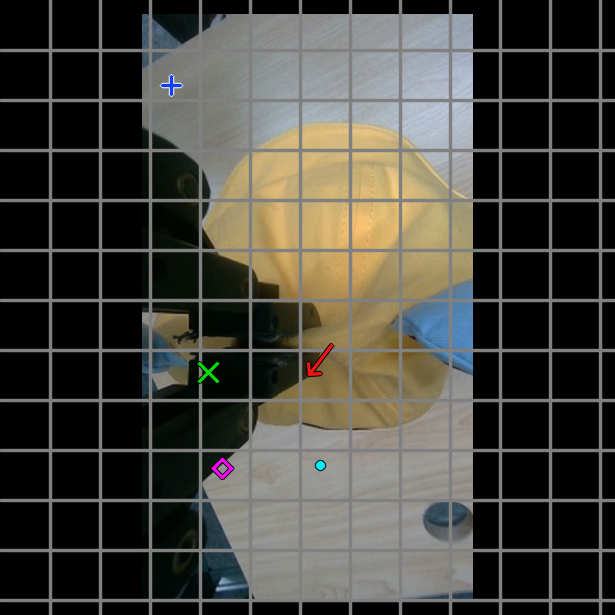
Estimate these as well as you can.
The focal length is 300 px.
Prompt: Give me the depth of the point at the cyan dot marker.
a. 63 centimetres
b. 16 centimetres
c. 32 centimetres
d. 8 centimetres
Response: c

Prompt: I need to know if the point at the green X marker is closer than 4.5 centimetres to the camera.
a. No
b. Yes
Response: a

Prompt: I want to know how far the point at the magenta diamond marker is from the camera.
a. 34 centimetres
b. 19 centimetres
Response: a

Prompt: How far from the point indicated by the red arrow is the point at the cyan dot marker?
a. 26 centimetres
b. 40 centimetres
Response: a

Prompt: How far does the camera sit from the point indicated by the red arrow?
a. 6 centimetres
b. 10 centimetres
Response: b

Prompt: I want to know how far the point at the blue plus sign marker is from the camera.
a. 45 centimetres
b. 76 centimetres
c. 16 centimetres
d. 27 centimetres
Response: d

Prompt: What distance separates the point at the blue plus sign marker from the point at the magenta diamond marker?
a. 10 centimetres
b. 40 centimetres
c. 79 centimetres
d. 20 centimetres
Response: b

